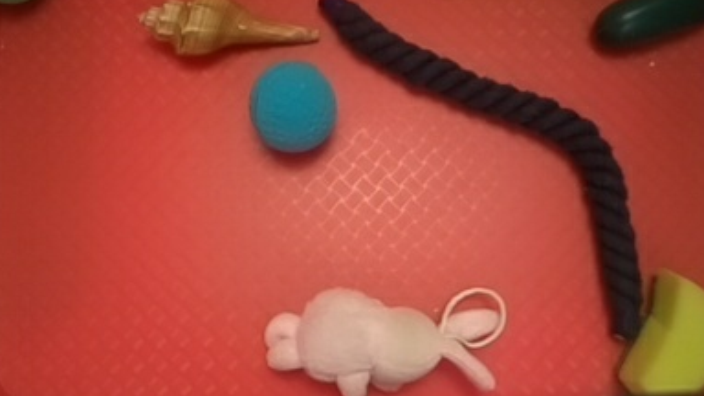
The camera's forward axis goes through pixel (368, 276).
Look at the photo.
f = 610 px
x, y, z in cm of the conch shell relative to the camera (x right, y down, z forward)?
(-6.8, -12.0, 28.5)
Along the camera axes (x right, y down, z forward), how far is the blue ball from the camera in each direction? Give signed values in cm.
(-3.5, -7.8, 27.6)
